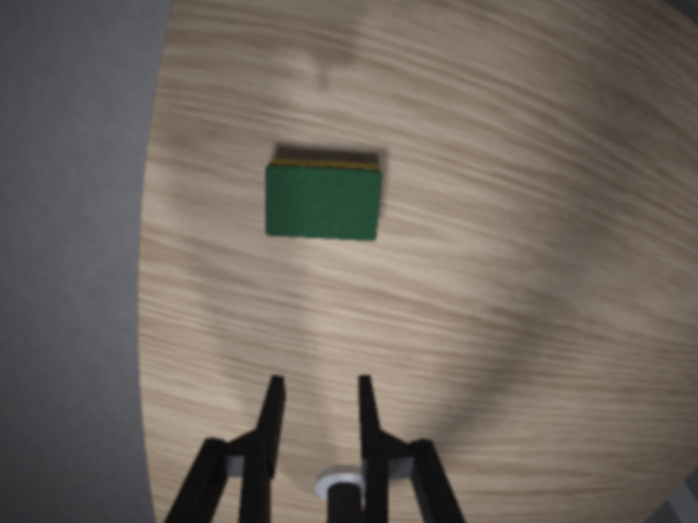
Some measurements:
- closest between the sponge near (322, 200) and point (181, 313): The sponge near (322, 200).
- closest between point (561, 470) and point (168, 207): Point (168, 207).
- closest between point (66, 407) and point (545, 492): Point (545, 492).
- estimated depth of point (423, 269): 45.6 cm.
- the sponge near (322, 200) / point (66, 407) distance: 176.3 cm.
